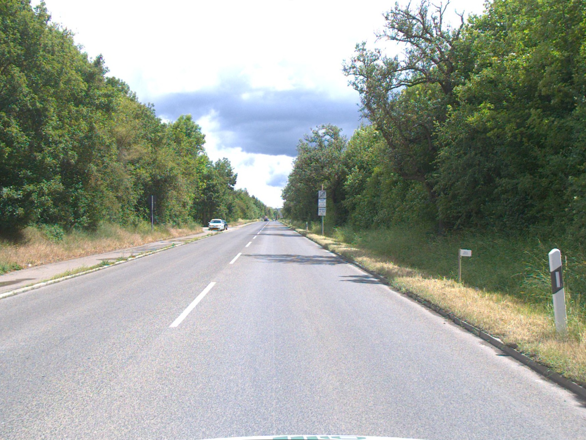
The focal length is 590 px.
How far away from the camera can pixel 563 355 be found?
6019 millimetres

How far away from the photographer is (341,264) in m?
19.8

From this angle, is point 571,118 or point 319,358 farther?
point 571,118

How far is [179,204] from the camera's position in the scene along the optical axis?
59247mm

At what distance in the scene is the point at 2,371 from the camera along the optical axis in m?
6.10

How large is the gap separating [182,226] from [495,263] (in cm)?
4669

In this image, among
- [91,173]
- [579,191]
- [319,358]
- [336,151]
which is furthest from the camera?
[336,151]

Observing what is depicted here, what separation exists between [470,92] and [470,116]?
82 centimetres

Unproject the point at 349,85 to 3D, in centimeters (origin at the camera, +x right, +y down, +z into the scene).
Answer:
(237, -542, 2504)

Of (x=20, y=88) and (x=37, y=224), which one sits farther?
(x=37, y=224)

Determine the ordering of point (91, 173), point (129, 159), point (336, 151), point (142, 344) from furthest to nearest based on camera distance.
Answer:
point (336, 151)
point (129, 159)
point (91, 173)
point (142, 344)

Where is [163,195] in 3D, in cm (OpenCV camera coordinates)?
(-1095, -192, 4977)

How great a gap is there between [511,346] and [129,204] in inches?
1415

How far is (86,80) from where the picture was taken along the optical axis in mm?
27655

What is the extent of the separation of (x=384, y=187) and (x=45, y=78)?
78.6ft

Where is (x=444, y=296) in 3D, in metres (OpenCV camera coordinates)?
(2.66, 1.29, 10.43)

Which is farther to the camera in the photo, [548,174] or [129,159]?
[129,159]

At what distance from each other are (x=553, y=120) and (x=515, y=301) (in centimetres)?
751

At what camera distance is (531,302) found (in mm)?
11412

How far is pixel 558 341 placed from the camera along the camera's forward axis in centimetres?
661

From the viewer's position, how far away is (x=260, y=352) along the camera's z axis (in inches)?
268

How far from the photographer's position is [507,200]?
19.3 metres

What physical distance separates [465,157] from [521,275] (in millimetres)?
6349
